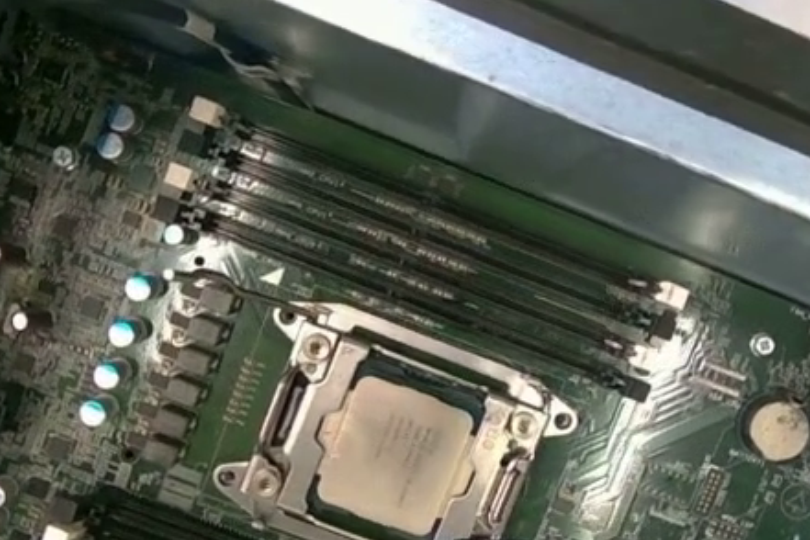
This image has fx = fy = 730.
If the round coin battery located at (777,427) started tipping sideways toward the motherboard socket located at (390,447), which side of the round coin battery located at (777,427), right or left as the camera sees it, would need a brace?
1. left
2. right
1. left
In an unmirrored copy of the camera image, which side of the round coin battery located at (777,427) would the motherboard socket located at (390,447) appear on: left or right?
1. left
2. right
1. left
